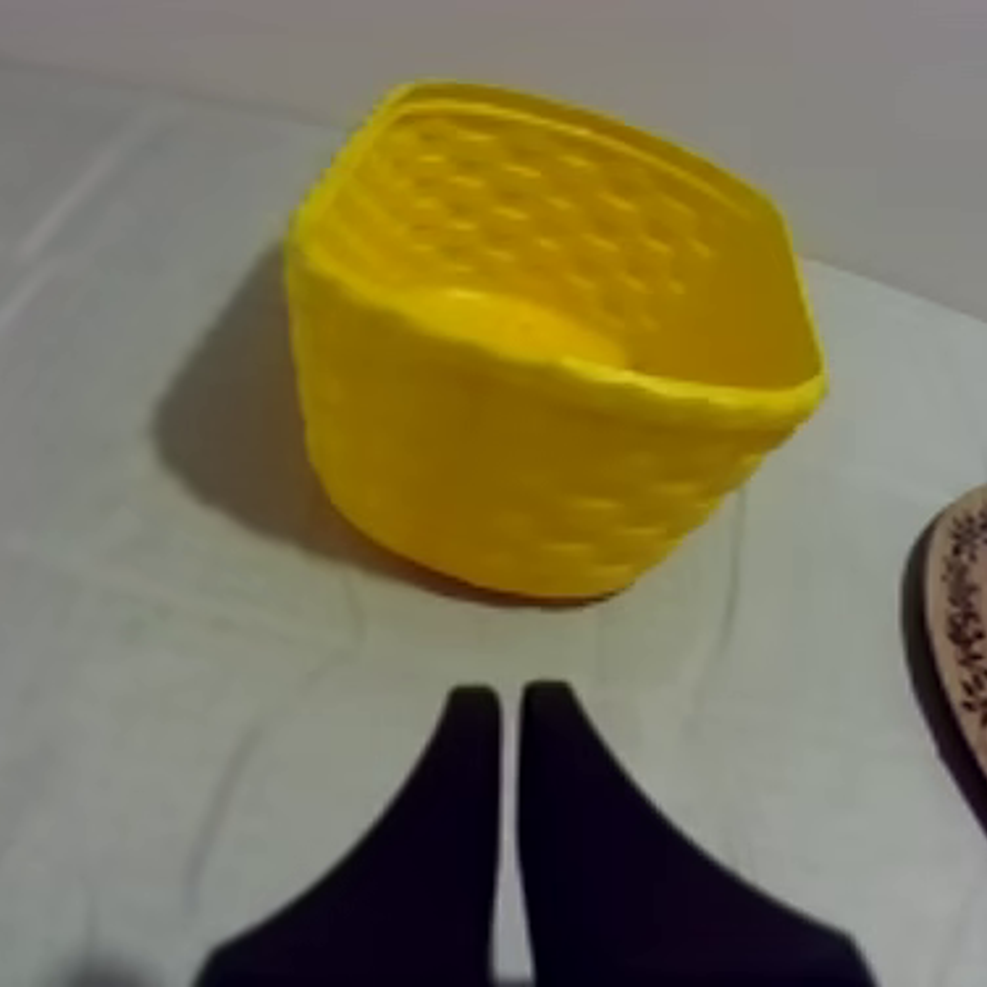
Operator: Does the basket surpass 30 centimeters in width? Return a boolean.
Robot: false
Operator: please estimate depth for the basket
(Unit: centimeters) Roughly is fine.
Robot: In camera coordinates, the basket has a depth of 31 centimeters.
